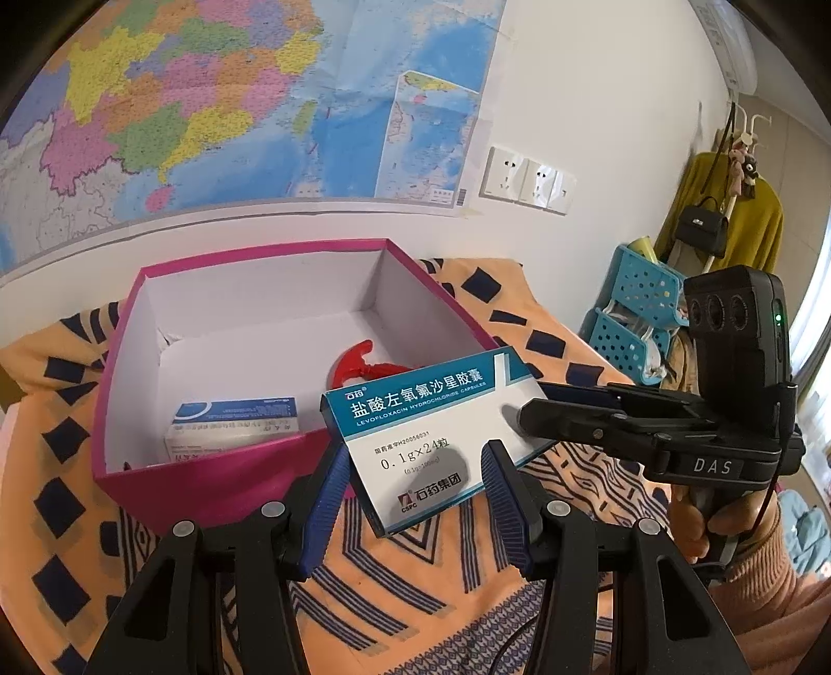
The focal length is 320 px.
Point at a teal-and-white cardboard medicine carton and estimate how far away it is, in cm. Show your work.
Position in the image: (426, 431)
Edges: (419, 368), (472, 495)
Size in pixels = √((472 - 419)² + (495 - 368)²) = 138 px
Real size ≈ 5.8 cm
Distance = focal length × real size / size in pixels = 320 × 5.8 / 138 = 13.4 cm
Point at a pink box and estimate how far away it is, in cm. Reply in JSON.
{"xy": [208, 475], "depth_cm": 13.0}
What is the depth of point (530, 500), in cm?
7.8
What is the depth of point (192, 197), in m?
0.253
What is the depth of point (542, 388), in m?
0.155
